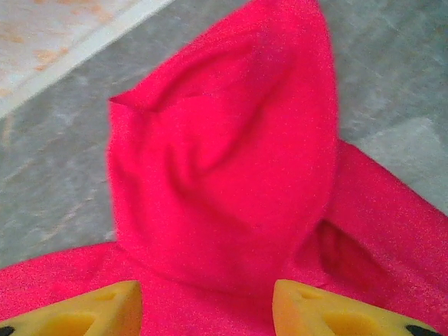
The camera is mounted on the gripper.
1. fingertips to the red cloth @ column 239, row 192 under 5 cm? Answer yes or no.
no
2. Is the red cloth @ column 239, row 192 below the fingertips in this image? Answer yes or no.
no
